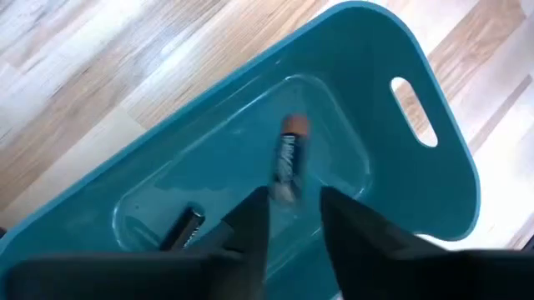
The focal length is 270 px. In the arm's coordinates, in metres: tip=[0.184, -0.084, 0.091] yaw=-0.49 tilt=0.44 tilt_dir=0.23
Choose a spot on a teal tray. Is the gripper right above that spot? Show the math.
Teal tray: pixel (198, 161)
Going straight down, the gripper lands at: (241, 171)
Offset right in the image ~ -0.029 m
Offset up in the image ~ 0.008 m
Image right, in the arm's axes = (cos(yaw), sin(yaw)) = (cos(-0.49), sin(-0.49)) = (0.882, -0.471)
Image up, in the arm's axes = (-sin(yaw), cos(yaw)) = (0.471, 0.882)
Move = offset right * image right + offset up * image up = -0.029 * (0.882, -0.471) + 0.008 * (0.471, 0.882) = (-0.022, 0.021) m
Goal = tip + move = (0.184, -0.084) + (-0.022, 0.021) = (0.162, -0.063) m
Length of the move = sqrt((-0.022)**2 + 0.021**2) = 0.030 m
Lined up (within 0.02 m)? 0.030 >= 0.02, so no
